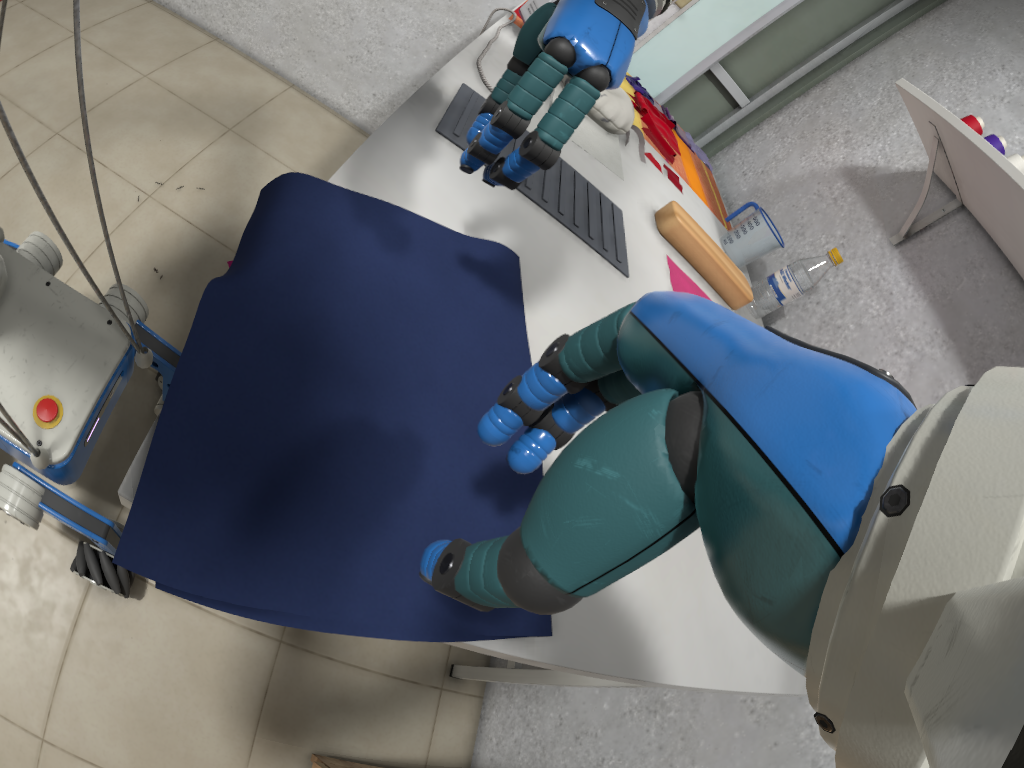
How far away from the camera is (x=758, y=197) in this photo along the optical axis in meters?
1.17

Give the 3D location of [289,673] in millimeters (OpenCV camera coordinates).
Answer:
(-441, 574, 784)

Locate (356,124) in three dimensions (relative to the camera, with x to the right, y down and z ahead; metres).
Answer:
(-0.574, -0.958, 1.573)

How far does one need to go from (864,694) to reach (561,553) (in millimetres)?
64

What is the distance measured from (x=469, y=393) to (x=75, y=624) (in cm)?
89.3

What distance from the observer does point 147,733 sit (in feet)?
1.79

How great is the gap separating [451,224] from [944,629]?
0.39 meters

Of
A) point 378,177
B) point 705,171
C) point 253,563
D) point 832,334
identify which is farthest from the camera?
point 705,171

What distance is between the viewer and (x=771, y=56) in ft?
3.99

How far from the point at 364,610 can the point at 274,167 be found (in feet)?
4.75

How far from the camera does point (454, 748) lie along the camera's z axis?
36.00 inches

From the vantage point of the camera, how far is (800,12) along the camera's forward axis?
1.06 meters

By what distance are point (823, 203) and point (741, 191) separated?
32.6 centimetres

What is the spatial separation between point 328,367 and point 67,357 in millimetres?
560

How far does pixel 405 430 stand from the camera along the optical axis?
270 mm

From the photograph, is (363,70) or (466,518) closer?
(466,518)

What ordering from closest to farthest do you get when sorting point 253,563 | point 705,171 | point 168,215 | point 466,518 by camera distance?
point 253,563 < point 466,518 < point 168,215 < point 705,171

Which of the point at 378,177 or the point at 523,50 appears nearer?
the point at 523,50

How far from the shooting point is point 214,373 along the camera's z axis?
206 millimetres

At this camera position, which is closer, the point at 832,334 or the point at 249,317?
the point at 249,317

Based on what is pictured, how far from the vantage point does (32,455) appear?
1.281 ft

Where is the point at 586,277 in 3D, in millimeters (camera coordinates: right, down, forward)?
(75, -107, 481)

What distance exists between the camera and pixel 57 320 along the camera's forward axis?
47.8 centimetres
